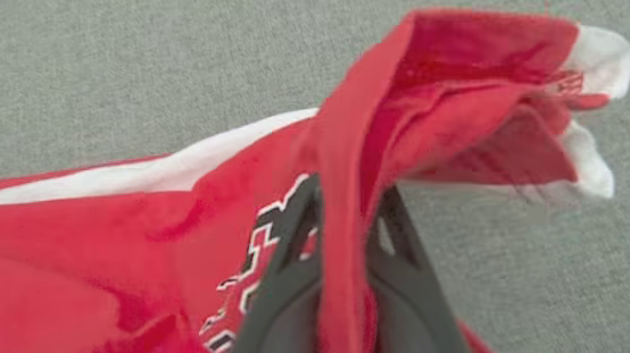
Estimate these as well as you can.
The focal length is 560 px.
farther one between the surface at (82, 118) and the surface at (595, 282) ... surface at (82, 118)
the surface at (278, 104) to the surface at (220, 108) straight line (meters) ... 0.026
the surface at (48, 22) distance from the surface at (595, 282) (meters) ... 0.275
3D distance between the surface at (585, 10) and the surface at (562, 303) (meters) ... 0.129
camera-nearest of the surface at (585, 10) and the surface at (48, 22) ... surface at (585, 10)
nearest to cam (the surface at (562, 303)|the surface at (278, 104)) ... surface at (562, 303)
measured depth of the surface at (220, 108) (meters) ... 0.248
